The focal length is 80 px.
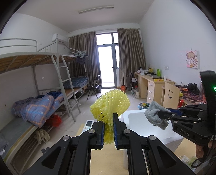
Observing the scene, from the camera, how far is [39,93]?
1.760 m

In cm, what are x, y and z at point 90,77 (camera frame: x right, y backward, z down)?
(-79.4, -351.4, -70.8)

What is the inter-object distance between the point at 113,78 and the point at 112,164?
11.856ft

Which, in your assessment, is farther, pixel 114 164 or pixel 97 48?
pixel 97 48

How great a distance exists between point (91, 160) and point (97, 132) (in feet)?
0.954

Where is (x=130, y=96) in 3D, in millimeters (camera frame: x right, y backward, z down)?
(724, -2735, 101)

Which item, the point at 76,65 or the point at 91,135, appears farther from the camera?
the point at 76,65

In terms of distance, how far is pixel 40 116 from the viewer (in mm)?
817

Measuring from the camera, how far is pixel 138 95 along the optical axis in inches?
101.09

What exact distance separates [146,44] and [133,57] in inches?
32.87

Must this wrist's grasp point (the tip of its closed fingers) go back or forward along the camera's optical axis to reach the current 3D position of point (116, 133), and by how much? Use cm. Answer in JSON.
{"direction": "back", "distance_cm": 5.4}

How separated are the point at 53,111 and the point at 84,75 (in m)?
2.622

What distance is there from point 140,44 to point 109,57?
150.7 centimetres

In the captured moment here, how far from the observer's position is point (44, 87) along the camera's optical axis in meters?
2.014

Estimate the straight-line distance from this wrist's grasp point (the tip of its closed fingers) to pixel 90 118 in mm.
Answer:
1738

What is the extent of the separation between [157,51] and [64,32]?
386.8cm

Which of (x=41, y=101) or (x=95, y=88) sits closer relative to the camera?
(x=41, y=101)

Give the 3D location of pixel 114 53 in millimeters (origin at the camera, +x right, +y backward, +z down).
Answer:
(245, -3322, -1777)

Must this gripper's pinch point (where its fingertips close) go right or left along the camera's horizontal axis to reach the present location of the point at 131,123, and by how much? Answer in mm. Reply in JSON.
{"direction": "right", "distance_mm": 89}

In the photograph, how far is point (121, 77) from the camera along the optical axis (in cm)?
345.5

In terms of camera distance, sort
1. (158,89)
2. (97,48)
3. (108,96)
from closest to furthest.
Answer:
(108,96)
(158,89)
(97,48)

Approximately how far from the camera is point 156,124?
0.171 meters

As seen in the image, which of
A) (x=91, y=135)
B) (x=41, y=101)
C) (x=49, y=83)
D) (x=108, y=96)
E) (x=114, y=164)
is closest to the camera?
(x=91, y=135)

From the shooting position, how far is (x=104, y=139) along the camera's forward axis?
100 mm

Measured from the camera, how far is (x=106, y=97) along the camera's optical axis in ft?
0.380

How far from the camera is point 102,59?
346.5 cm

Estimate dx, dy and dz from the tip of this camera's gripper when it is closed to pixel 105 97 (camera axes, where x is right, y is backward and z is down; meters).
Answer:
(-0.004, 0.016, -0.029)
